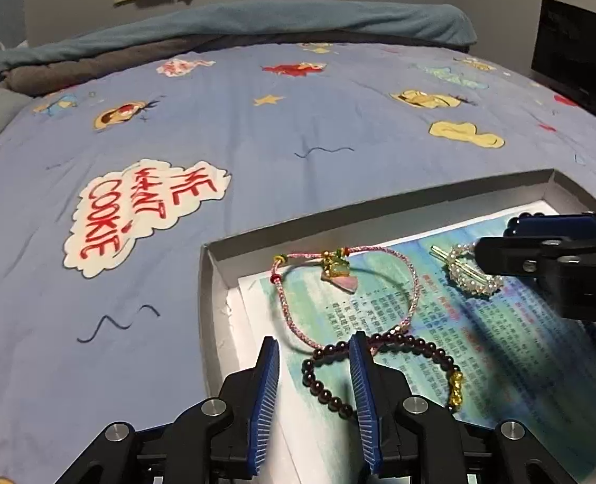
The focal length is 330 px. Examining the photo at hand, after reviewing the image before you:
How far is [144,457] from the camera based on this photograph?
62 mm

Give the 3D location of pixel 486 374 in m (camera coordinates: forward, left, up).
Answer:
(0.131, -0.093, -0.064)

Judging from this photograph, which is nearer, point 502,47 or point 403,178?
point 403,178

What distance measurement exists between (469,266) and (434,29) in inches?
44.34

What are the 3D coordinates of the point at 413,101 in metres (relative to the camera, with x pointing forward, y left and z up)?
(0.440, -0.172, 0.217)

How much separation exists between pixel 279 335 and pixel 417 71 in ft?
2.178

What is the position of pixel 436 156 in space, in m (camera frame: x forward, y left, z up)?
(0.298, -0.137, 0.088)

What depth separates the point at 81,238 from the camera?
0.223 metres

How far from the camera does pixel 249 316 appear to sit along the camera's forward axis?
0.553 ft

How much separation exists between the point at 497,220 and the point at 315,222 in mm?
145

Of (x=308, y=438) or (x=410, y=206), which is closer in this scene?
(x=308, y=438)

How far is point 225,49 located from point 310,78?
1.568ft

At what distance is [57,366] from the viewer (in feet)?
0.462

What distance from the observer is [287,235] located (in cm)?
18.0

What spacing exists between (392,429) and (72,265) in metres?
0.234

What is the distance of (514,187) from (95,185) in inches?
15.07

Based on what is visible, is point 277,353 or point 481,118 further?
point 481,118

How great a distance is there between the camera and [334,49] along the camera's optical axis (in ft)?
2.587

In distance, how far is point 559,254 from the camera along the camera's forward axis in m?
0.094

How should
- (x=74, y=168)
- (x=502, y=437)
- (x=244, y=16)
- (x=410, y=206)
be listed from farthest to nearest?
1. (x=244, y=16)
2. (x=74, y=168)
3. (x=410, y=206)
4. (x=502, y=437)

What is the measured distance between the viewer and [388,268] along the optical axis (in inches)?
7.43

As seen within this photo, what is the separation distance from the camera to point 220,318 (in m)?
0.154

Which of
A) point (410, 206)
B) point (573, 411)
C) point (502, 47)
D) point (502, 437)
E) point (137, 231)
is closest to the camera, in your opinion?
point (502, 437)
